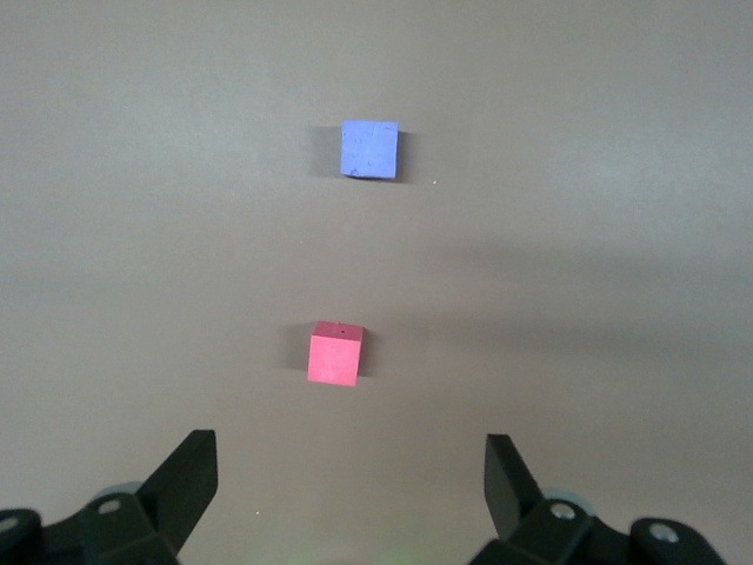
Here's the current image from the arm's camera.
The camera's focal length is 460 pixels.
If y counts upward from the bottom of the image, does min(y of the red-pink cube seen at (x=335, y=341), y of the purple-blue cube seen at (x=370, y=141)) equal the y of the red-pink cube seen at (x=335, y=341)?
[A] no
[B] yes
Answer: [B] yes
Compared with the red-pink cube seen at (x=335, y=341), does the purple-blue cube seen at (x=370, y=141) have more room between it and the photo's top edge?
[A] yes
[B] no
Answer: [B] no
